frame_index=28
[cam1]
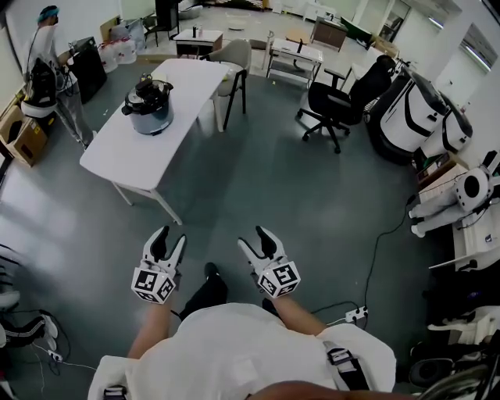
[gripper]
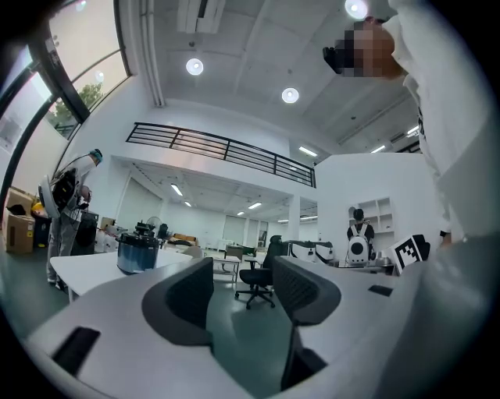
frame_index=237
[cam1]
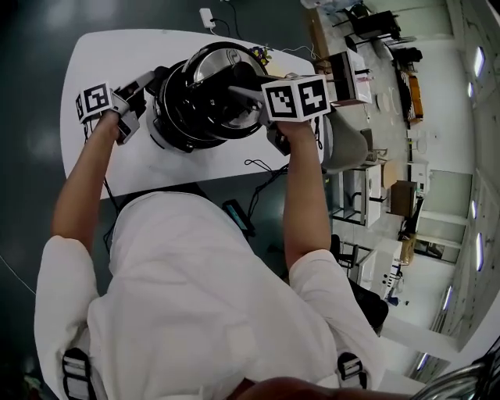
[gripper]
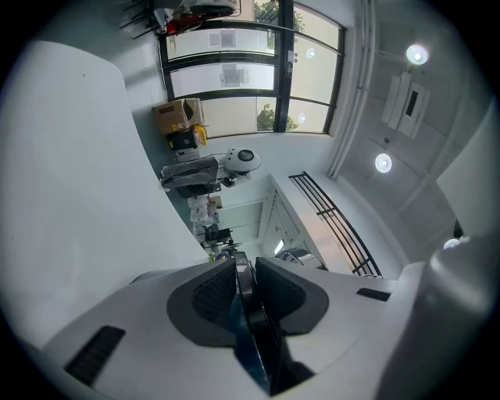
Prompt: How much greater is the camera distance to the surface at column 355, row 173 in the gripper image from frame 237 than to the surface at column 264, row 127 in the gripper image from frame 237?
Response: 0.78 metres

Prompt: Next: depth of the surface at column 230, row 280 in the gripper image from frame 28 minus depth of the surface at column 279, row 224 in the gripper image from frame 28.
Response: -5.59 metres

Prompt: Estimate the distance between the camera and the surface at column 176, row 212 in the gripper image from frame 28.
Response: 6.90 metres

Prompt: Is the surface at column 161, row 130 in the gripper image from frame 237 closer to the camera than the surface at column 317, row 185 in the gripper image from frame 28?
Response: yes

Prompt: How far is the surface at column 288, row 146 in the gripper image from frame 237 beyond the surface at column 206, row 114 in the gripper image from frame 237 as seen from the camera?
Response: 0.83 metres

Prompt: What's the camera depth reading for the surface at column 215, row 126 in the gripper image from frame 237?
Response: 2.53 metres

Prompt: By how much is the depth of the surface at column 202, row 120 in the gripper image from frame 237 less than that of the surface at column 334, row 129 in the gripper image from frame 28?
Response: 2.40 metres

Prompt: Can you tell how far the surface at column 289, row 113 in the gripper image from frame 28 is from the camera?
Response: 4.32 metres

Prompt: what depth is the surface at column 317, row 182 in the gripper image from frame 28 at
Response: 3.67 metres

